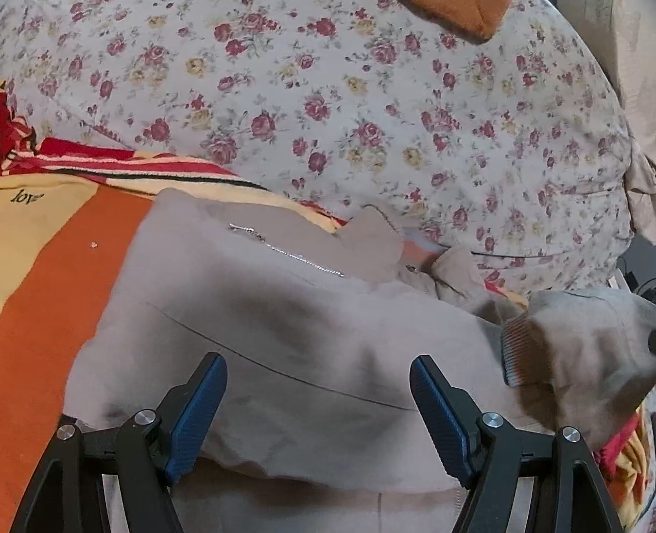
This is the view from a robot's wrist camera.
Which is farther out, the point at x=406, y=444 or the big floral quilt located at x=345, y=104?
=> The big floral quilt located at x=345, y=104.
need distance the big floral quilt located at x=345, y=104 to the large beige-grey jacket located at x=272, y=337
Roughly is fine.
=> 25 cm.
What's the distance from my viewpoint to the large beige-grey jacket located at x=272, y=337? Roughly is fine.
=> 16 cm.
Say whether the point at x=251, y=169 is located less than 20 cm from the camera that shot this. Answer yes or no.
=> No.
